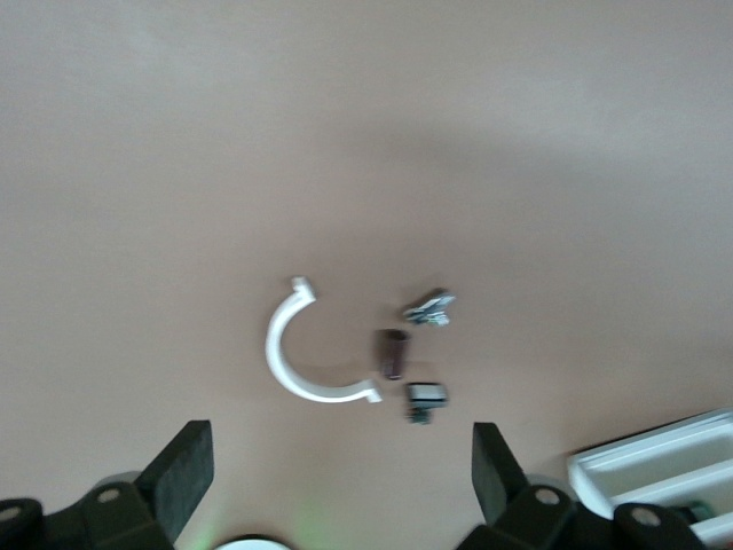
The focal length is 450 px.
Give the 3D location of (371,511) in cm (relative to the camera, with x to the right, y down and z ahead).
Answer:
(0.2, 36.8, 70.1)

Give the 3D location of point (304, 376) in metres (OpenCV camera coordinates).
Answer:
(-0.088, 0.128, 0.589)

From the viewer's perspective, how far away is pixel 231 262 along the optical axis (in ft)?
1.69

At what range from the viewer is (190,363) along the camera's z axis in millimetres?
559

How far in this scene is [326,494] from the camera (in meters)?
0.67

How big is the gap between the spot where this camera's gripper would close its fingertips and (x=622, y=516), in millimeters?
94

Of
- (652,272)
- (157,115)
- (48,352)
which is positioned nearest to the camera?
(157,115)

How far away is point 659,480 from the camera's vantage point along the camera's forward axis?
67.4 cm

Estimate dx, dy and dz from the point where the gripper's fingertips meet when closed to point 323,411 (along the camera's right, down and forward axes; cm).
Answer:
(-5.4, 12.1, 45.1)

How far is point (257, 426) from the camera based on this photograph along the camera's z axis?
609 millimetres

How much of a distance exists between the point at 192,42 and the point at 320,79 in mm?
126

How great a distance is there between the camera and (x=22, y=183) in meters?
0.45

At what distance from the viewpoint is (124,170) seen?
0.46 m

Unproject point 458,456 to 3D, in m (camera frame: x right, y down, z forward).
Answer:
(0.137, 0.273, 0.683)

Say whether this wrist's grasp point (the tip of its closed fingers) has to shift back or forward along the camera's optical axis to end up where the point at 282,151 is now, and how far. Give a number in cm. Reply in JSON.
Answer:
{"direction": "forward", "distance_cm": 31.2}

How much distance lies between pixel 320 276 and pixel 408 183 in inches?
5.96

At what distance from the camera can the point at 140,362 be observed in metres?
0.55

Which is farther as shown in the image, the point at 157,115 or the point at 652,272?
the point at 652,272

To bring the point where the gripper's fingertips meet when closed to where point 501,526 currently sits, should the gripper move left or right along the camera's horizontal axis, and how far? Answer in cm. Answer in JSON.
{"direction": "right", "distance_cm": 3.8}

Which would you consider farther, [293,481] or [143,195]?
[293,481]

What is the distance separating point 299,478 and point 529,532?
0.63 m

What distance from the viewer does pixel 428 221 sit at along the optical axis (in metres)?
0.53

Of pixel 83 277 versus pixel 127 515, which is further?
pixel 83 277

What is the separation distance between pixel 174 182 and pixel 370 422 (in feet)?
1.33

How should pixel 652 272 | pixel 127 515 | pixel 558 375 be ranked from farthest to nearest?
pixel 558 375 → pixel 652 272 → pixel 127 515

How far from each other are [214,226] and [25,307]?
239mm

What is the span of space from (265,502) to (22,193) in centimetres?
51.5
